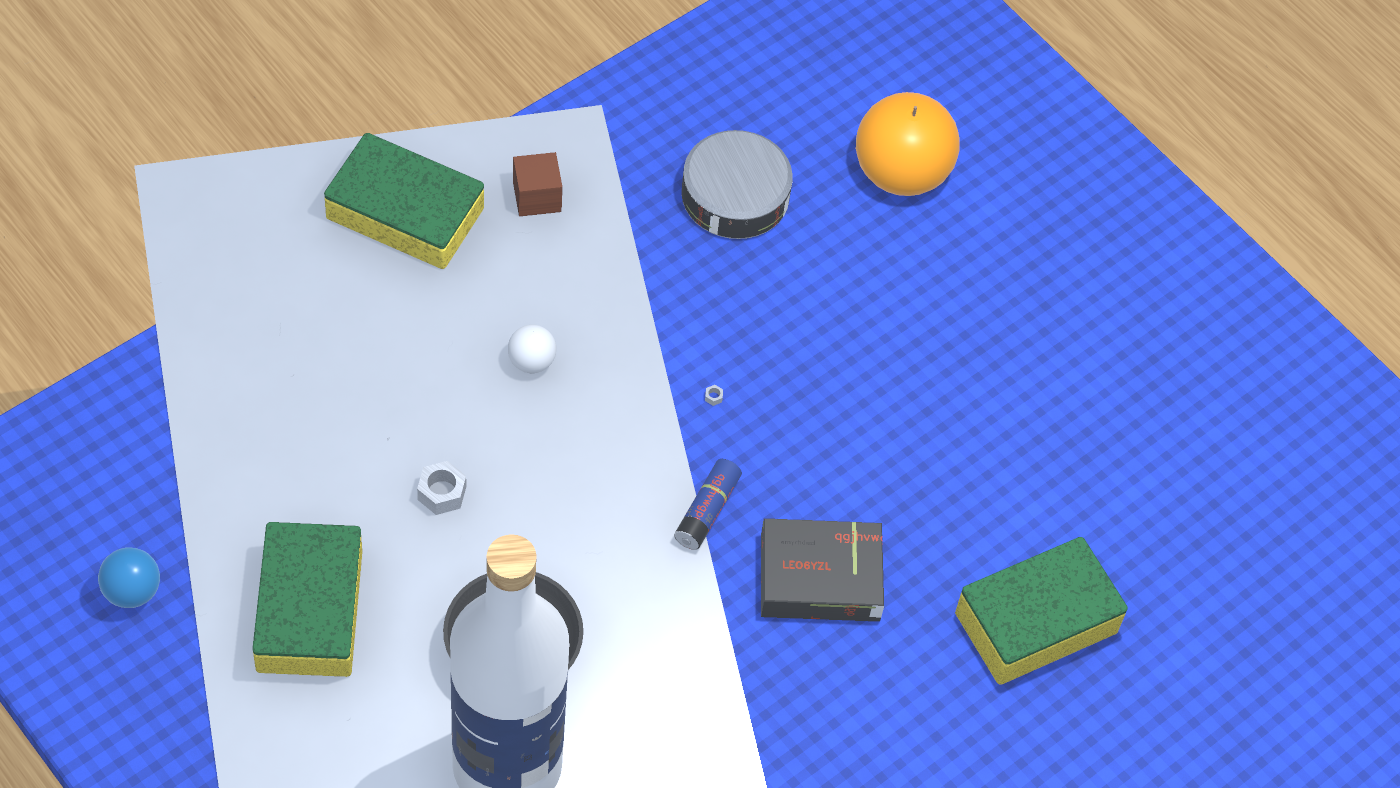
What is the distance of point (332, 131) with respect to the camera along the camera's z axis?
2999mm

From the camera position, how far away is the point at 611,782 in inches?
77.63

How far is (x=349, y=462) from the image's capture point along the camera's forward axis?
2091mm

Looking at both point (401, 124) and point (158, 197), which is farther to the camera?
point (401, 124)

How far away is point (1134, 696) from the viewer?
2.035m

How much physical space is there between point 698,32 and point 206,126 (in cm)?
84.3

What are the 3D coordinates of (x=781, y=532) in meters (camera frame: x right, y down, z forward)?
(0.059, 0.100, 2.056)

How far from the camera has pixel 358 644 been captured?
79.30 inches

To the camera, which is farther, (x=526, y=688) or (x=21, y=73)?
(x=21, y=73)

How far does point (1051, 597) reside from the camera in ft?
6.653

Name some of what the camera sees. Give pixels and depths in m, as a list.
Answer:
- box (822,570): 2.042 m
- nut (714,390): 2.142 m

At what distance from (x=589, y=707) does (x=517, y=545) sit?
1.010 feet

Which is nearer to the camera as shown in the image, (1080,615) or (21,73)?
(1080,615)

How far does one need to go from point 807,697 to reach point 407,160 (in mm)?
528

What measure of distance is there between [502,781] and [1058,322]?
592 millimetres

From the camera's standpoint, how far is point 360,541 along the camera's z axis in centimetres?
202.7

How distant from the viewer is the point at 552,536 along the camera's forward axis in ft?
6.791

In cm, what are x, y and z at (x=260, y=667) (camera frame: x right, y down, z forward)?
(-30.7, 19.1, 198.8)
